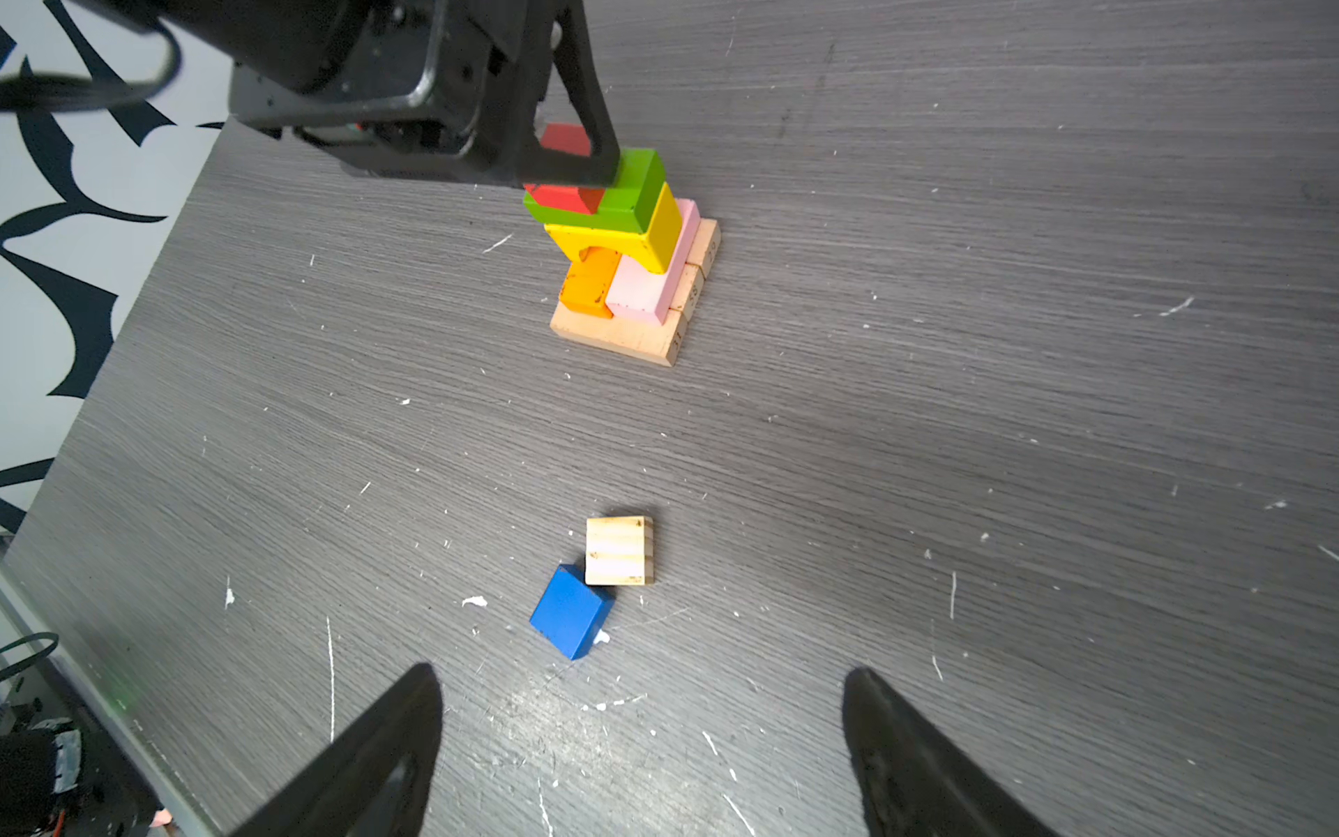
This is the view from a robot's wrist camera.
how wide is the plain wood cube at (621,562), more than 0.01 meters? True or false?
True
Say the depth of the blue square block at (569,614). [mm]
220
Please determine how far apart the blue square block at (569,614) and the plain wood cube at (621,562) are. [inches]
1.3
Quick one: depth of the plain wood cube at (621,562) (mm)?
218
